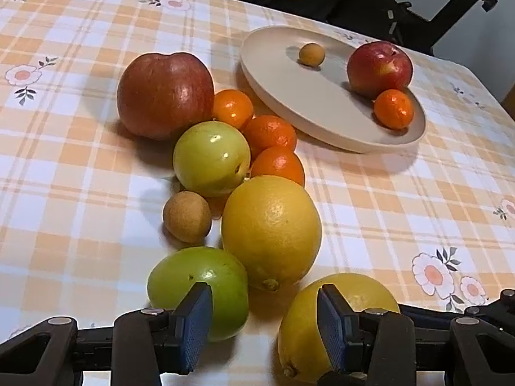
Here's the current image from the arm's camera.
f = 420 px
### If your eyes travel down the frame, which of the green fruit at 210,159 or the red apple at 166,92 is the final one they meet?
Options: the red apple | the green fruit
the green fruit

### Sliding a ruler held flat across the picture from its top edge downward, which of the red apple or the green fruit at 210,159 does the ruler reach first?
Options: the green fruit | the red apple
the red apple

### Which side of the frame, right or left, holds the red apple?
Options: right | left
left

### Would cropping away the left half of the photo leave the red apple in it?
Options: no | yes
no

